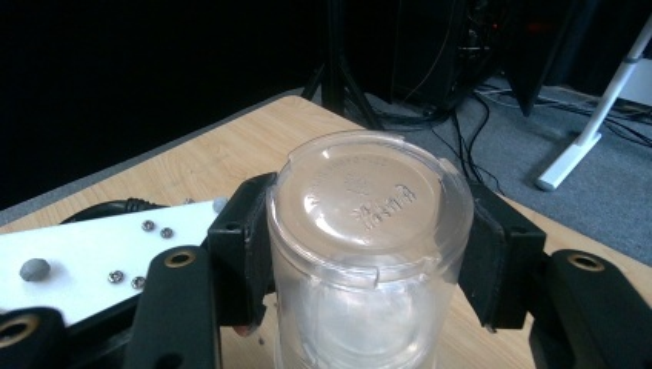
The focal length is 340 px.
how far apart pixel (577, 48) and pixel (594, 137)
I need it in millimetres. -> Close to 594 mm.
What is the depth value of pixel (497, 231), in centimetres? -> I'd say 7.3 cm.
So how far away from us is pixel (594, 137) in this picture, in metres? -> 1.403 m or so.
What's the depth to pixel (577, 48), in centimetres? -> I'd say 169.3 cm.
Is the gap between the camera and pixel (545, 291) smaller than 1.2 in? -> nope
